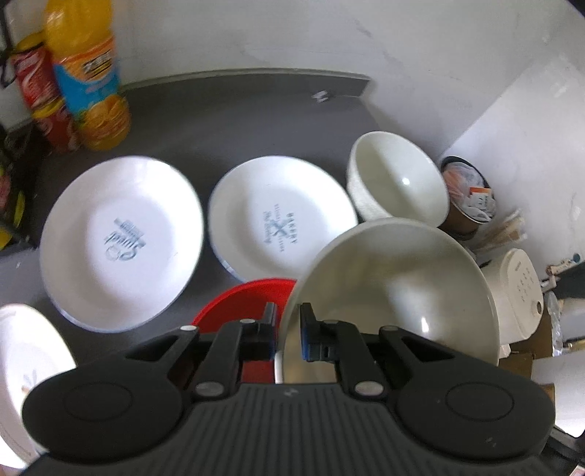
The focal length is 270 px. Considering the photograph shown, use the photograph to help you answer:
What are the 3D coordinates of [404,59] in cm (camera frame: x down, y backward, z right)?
(-35.9, -40.5, 22.3)

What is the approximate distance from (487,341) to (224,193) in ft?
0.923

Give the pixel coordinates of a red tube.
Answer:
(44, 92)

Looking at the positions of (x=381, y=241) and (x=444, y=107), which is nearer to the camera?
(x=381, y=241)

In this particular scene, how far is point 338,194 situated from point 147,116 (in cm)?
30.3

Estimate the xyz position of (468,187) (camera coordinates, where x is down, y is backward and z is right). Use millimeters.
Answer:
(-159, -625, 494)

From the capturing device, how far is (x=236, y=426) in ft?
0.152

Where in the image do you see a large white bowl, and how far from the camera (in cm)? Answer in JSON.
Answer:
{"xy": [395, 289], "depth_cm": 18.2}

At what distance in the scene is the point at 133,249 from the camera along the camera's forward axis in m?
0.265

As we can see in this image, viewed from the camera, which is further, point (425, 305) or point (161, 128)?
point (161, 128)

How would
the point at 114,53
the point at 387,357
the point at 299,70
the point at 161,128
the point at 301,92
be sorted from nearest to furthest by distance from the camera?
the point at 387,357 < the point at 114,53 < the point at 161,128 < the point at 299,70 < the point at 301,92

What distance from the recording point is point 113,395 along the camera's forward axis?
49 mm

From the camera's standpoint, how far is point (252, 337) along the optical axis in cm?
10.0

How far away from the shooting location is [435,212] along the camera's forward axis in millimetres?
318

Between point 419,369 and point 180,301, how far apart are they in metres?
0.254

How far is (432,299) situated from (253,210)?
0.714ft

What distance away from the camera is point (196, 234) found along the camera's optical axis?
0.859 ft

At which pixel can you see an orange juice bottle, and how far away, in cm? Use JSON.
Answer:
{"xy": [88, 77], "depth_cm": 18.7}

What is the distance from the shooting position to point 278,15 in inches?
10.94

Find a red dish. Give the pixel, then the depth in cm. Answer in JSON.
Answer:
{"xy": [249, 297], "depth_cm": 21.8}

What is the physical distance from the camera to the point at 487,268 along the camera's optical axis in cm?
48.9
